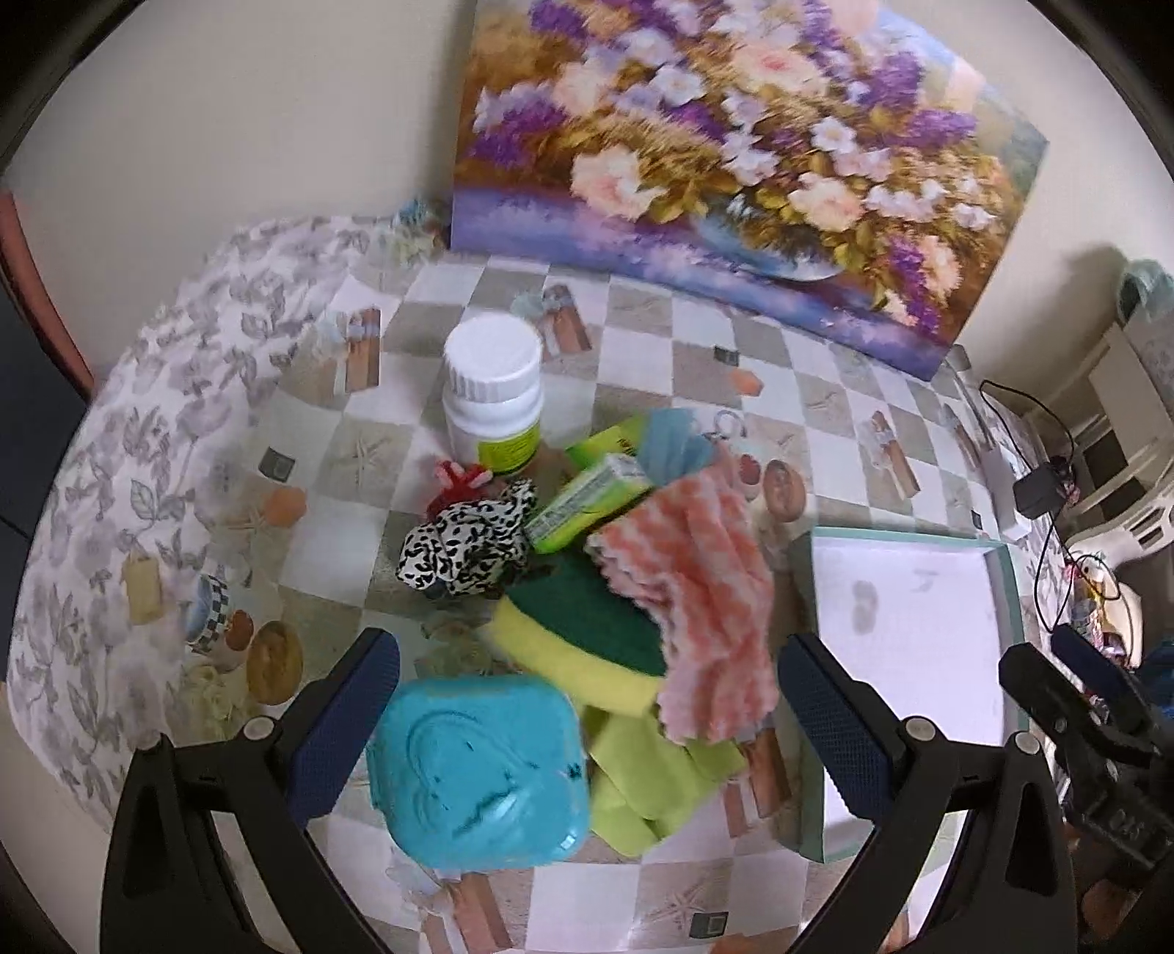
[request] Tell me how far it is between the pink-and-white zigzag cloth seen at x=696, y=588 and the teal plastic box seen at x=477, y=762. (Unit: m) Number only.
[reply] 0.129
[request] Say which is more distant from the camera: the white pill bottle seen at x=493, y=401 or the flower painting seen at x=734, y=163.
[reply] flower painting
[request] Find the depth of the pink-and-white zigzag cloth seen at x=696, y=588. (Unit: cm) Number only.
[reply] 21.4
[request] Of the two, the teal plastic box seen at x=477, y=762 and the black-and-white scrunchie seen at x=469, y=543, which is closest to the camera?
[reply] teal plastic box
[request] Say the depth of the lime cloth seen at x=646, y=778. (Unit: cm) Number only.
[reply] 21.5
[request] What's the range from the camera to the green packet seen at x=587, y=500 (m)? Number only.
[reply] 0.230
